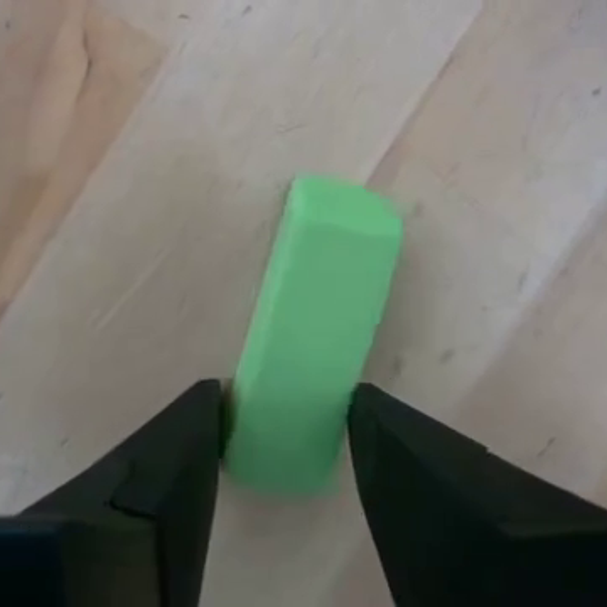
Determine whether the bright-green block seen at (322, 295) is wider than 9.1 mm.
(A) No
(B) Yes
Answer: B
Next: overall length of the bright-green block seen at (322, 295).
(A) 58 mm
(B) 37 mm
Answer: A
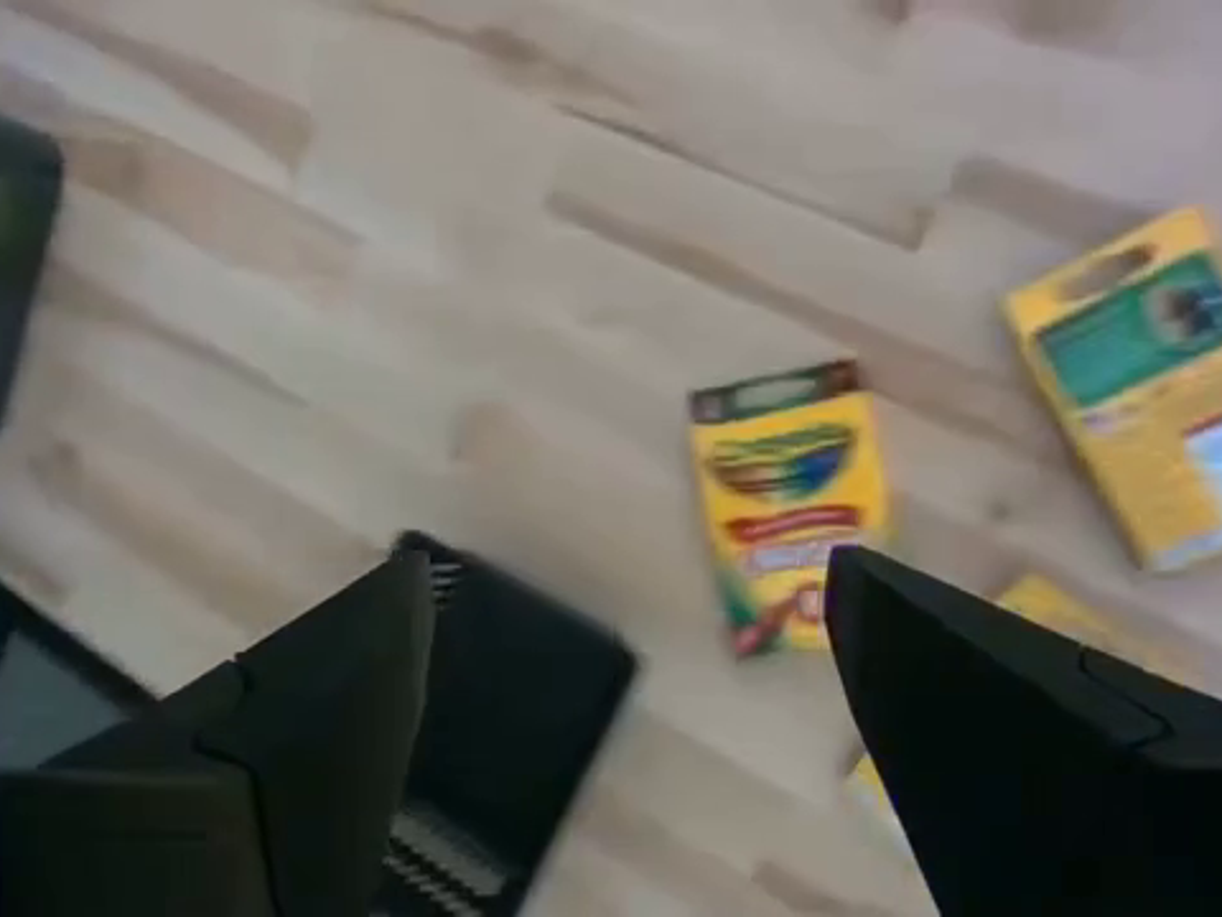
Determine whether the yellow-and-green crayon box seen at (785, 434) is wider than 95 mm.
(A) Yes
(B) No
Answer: B
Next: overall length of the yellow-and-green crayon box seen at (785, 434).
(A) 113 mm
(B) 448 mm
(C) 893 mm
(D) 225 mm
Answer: A
